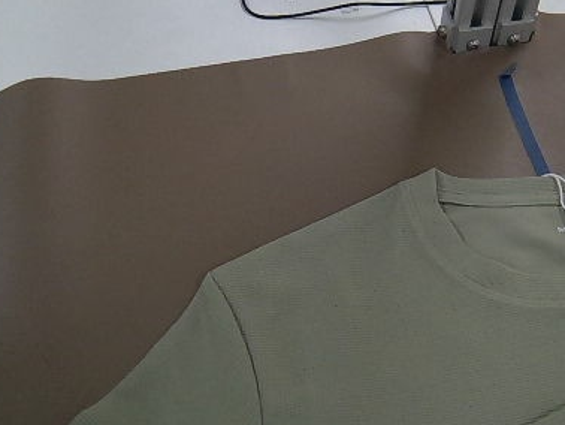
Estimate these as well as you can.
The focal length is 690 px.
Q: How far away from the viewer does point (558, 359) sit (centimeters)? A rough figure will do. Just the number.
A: 39
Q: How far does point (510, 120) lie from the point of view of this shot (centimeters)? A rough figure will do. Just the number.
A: 50
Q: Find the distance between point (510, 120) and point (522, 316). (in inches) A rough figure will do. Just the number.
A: 6
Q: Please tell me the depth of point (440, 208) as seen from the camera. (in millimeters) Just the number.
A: 455
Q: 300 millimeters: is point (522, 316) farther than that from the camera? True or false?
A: True.
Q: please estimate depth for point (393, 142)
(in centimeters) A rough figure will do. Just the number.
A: 49
